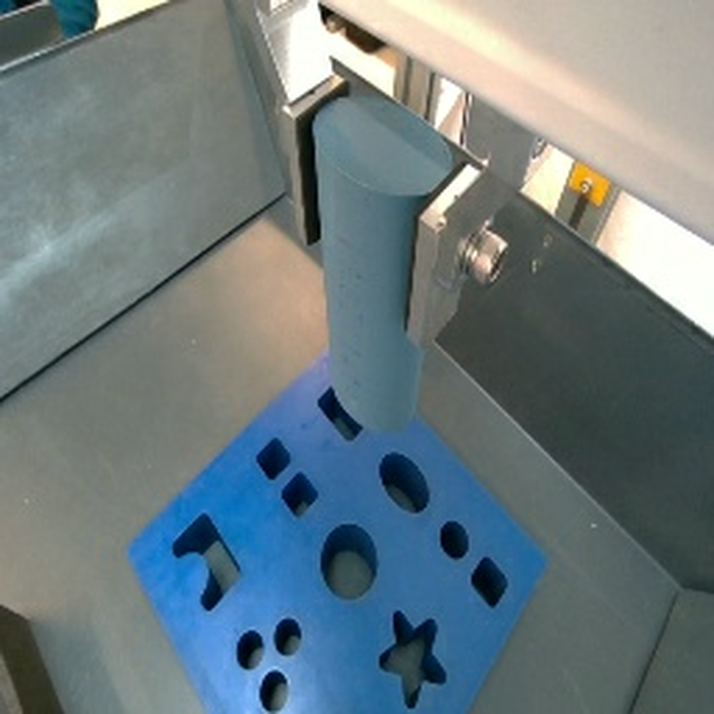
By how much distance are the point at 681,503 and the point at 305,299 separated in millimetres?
384

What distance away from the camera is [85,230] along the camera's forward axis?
469 millimetres

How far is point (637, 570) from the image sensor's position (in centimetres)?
37.9

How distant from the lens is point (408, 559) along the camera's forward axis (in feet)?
1.075

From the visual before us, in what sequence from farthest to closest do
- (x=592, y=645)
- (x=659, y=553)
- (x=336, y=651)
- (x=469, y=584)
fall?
(x=659, y=553) → (x=592, y=645) → (x=469, y=584) → (x=336, y=651)

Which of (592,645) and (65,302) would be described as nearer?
(592,645)

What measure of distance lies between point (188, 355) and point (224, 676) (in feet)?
0.840

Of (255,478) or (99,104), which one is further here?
(99,104)

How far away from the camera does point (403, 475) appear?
385 mm

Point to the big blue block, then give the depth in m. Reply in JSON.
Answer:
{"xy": [280, 573], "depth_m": 0.320}

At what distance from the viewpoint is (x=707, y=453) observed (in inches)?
12.81

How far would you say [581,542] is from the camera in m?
0.388

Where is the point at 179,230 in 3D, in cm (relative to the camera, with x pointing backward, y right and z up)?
(-51.9, -20.2, 11.4)

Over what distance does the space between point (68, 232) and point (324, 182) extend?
450 millimetres

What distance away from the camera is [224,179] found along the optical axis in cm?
54.6

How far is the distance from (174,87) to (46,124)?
5.45 inches

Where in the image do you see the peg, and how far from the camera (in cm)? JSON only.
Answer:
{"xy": [372, 280], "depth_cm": 13.3}

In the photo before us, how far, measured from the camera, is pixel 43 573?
0.360 meters

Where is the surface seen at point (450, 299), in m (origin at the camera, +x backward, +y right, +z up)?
(-0.132, 0.031, 0.013)
